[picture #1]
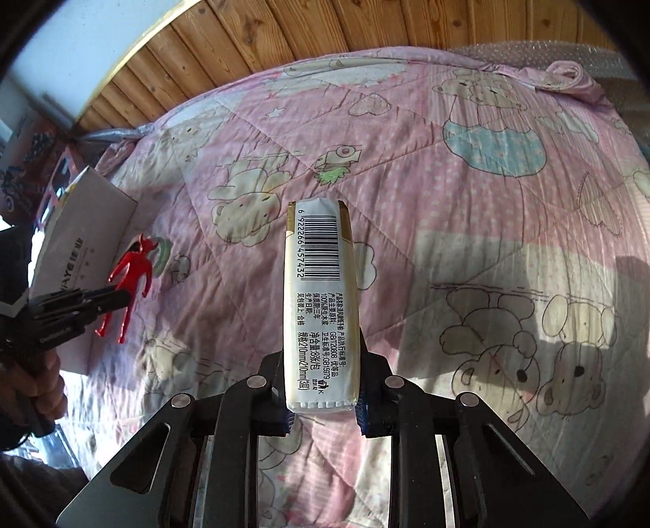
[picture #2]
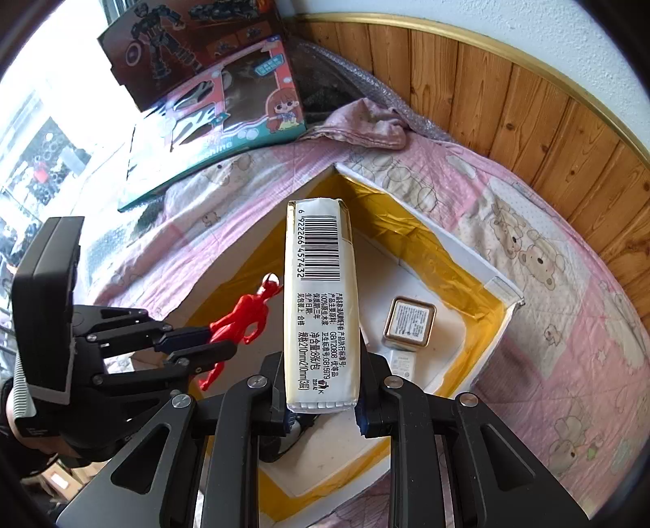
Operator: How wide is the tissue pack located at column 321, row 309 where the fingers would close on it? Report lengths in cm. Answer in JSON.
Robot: {"result_cm": 2.3}
